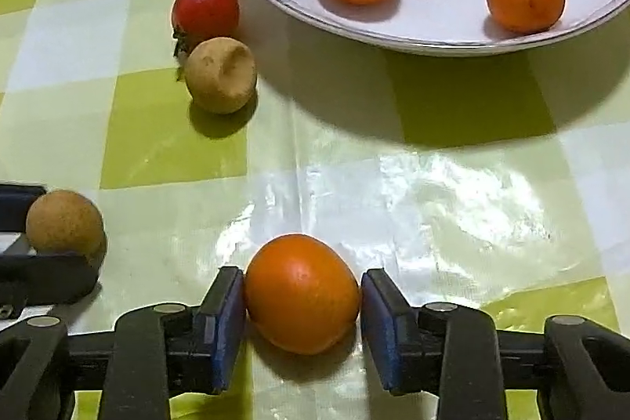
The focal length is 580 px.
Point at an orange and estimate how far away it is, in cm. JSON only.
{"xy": [302, 294], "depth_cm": 13.5}
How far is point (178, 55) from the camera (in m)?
0.241
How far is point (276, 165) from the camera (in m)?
0.203
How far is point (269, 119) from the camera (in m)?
0.215
